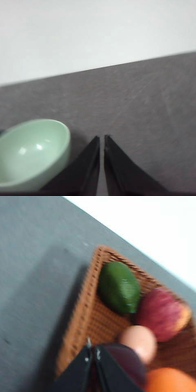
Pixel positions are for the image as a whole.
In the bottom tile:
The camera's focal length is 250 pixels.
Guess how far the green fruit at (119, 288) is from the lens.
about 0.358 metres

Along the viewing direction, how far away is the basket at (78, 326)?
about 0.222 metres

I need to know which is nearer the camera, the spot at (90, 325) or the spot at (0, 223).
the spot at (90, 325)

